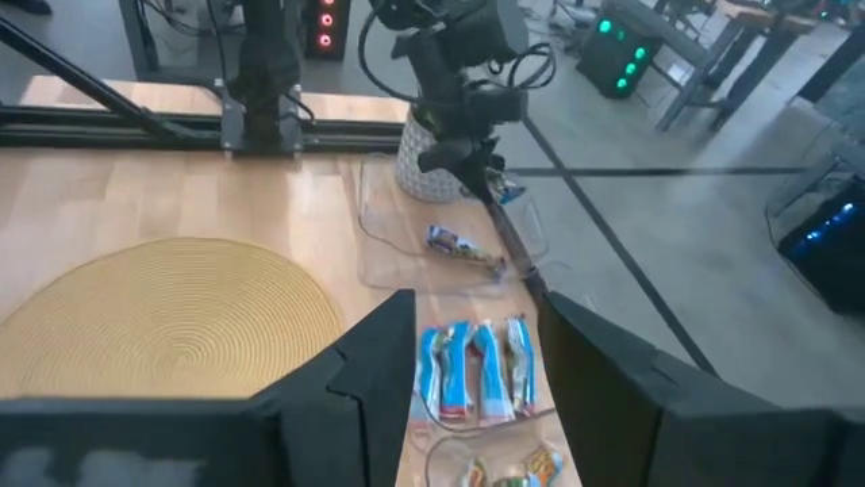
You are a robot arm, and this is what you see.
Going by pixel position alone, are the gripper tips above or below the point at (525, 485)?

above

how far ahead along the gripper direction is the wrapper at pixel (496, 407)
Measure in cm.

31.5 centimetres

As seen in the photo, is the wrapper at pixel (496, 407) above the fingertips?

no

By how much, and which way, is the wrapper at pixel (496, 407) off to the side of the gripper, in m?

0.067 metres right

